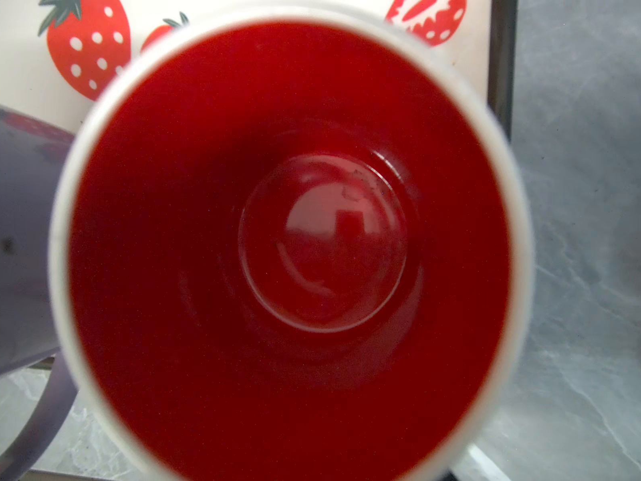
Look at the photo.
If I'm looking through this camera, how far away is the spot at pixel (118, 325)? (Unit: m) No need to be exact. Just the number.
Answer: 0.06
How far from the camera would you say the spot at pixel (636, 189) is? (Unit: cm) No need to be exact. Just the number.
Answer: 11
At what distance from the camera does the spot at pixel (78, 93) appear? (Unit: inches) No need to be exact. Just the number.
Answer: 5
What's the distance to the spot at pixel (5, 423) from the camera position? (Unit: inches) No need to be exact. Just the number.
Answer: 6
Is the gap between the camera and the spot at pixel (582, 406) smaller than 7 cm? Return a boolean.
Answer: False
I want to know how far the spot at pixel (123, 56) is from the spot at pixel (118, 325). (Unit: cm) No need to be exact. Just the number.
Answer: 14
